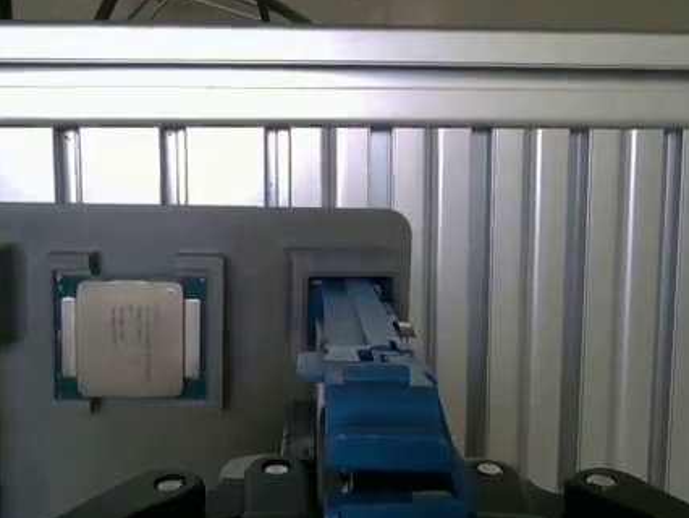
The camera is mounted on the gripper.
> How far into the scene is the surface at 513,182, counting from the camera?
Its depth is about 26.8 cm.
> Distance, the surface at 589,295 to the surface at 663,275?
Close to 3.5 cm.
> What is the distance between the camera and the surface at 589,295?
It's 27.6 cm away.
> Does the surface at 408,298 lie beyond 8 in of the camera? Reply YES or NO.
YES
